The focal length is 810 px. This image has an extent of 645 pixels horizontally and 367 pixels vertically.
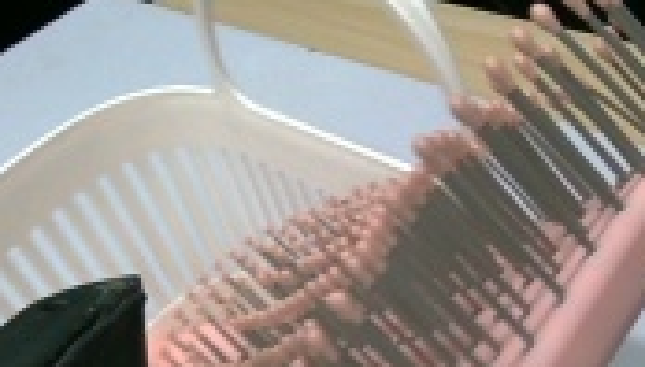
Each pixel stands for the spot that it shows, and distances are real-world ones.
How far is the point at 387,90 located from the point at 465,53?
67mm

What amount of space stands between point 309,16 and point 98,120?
298 mm

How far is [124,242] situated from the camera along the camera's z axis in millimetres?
253

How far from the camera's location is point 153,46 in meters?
0.48

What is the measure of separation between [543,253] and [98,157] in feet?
0.54

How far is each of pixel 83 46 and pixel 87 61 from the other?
0.02 meters

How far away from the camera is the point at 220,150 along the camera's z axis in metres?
0.24

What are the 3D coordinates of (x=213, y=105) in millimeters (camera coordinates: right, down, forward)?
(-29, -21, 225)

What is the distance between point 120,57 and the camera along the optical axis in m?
0.48

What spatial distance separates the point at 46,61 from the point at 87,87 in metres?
0.05

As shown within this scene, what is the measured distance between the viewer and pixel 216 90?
8.64 inches

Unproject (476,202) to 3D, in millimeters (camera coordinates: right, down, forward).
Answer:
(21, 3, 106)

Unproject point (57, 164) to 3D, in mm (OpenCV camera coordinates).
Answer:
(-72, -5, 233)

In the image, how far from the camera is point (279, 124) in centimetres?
20.7

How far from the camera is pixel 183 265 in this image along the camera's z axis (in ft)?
0.88

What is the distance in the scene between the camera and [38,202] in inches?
9.10

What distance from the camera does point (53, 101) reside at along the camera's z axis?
0.46 m
